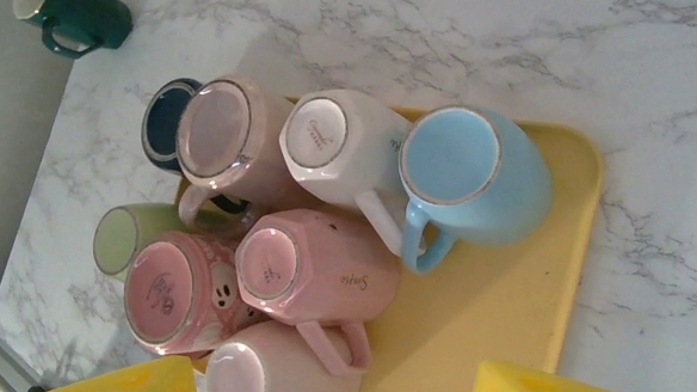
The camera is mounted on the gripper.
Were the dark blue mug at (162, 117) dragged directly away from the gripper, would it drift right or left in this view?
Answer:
left
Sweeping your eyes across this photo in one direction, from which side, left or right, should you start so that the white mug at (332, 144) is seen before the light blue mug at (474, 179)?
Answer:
left
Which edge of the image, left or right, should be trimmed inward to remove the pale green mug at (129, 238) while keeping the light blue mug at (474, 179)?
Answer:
left
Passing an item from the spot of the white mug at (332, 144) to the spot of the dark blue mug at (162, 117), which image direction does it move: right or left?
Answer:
left
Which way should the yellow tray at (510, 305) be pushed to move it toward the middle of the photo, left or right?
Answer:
left
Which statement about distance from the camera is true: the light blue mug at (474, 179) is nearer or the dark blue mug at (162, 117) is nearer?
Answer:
the light blue mug is nearer
